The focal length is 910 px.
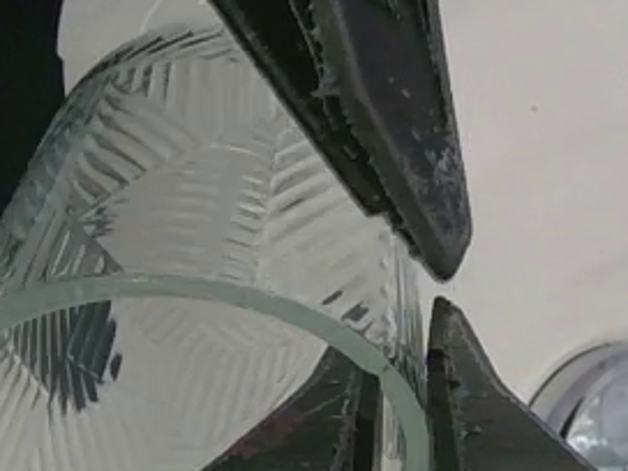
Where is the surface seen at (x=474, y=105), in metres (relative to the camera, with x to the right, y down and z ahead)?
(0.072, -0.059, 0.401)

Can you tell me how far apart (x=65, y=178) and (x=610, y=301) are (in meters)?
0.327

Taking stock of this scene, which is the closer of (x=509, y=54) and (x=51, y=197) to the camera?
(x=51, y=197)

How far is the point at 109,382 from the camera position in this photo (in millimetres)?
163

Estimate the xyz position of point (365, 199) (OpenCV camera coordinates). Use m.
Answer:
(0.007, -0.005, 0.119)

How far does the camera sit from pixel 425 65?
127mm

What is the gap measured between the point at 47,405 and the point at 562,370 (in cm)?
28.3

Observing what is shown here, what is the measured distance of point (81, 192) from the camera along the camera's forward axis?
0.130 meters

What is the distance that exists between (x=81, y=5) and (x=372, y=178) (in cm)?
25.6

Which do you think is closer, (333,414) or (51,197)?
(333,414)

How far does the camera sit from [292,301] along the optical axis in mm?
113

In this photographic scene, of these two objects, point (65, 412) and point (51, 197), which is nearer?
point (51, 197)

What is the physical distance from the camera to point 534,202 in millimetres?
403

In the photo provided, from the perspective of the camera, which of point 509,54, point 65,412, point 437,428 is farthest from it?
point 509,54

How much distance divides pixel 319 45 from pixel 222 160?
0.030 metres

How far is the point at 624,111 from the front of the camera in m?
0.433

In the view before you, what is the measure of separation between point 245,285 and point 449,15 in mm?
318

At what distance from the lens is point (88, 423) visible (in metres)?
0.158

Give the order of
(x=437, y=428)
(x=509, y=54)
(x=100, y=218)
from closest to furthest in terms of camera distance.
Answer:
(x=437, y=428)
(x=100, y=218)
(x=509, y=54)

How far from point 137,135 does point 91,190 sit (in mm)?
13

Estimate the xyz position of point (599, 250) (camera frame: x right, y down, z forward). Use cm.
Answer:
(13.3, 0.7, 41.1)

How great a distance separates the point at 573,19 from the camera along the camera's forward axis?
16.95 inches

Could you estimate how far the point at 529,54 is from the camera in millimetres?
416
